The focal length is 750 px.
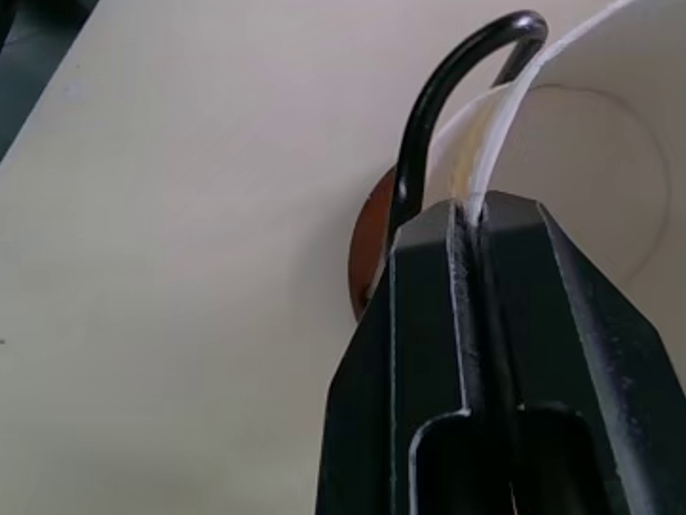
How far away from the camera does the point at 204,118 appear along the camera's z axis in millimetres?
266

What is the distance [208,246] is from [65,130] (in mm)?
63

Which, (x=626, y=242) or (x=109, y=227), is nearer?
(x=626, y=242)

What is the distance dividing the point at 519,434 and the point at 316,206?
0.207m

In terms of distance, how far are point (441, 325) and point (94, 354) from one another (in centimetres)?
20.7

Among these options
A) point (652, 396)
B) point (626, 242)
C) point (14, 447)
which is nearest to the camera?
point (652, 396)

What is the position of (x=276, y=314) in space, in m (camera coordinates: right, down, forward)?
(-0.022, 0.019, 0.258)

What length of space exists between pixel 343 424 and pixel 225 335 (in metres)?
0.196

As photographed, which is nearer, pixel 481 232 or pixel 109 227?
pixel 481 232

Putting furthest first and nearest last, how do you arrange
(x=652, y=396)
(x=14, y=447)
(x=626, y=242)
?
(x=14, y=447)
(x=626, y=242)
(x=652, y=396)

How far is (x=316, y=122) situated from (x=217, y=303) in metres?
0.072

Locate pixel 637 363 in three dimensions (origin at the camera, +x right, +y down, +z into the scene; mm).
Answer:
(26, 9, 65)

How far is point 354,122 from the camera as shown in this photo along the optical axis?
0.271 metres

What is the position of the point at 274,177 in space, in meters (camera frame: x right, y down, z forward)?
(-0.024, -0.028, 0.265)

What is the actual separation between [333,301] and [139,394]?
69 mm

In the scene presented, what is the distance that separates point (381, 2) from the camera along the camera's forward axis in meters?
0.282

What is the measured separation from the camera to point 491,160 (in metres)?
0.090

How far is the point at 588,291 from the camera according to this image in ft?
0.232

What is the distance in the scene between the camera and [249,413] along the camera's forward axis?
25.3 centimetres

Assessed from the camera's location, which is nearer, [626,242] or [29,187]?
[626,242]

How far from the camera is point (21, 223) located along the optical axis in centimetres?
25.5

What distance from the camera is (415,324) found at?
0.225ft

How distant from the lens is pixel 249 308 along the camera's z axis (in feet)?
0.847
